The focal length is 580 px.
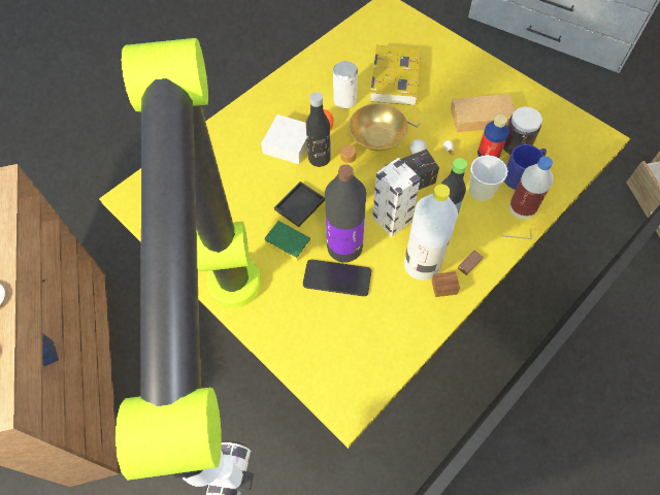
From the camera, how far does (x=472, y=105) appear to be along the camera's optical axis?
62.85 inches

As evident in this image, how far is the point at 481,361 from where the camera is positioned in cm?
206.9

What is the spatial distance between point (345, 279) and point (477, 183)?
0.40 metres

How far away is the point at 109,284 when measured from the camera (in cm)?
224.0

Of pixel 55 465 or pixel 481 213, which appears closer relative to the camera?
pixel 481 213

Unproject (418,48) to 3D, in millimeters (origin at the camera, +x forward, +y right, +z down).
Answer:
(1709, 259, -583)

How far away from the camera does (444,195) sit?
1.13 metres

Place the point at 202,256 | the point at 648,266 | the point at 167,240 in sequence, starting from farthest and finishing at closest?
1. the point at 648,266
2. the point at 202,256
3. the point at 167,240

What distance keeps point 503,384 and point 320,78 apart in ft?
3.95

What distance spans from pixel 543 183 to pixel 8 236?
1.36m

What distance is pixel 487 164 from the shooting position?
1466 millimetres

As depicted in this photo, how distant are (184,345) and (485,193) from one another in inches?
37.88

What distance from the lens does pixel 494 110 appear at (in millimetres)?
1586

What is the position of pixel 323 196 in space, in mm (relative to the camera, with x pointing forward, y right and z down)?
(1504, -17, -132)

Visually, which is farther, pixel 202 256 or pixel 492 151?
pixel 492 151

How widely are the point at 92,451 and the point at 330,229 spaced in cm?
111.0

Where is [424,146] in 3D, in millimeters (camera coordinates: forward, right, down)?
(1531, 248, -265)

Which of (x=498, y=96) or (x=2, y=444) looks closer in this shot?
(x=2, y=444)

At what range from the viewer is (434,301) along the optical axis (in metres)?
1.36

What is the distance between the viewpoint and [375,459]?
1.91 metres

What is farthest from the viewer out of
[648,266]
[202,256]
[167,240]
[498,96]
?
[648,266]

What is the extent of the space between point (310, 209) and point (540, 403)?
1.13 metres

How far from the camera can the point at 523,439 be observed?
1937mm
